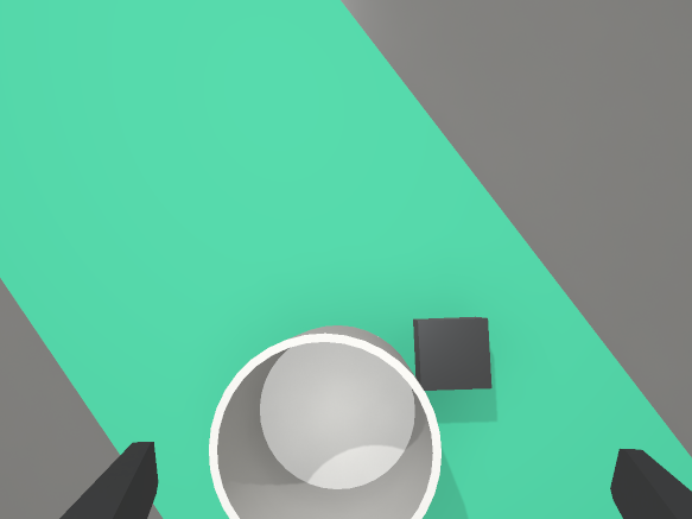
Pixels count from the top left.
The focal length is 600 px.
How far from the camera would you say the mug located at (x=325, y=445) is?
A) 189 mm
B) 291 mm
B)

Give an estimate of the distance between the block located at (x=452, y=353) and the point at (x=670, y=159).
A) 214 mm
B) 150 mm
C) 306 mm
B)

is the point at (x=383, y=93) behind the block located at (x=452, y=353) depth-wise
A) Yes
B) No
A)

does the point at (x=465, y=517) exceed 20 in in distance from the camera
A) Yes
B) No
B)

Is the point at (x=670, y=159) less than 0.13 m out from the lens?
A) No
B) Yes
A)

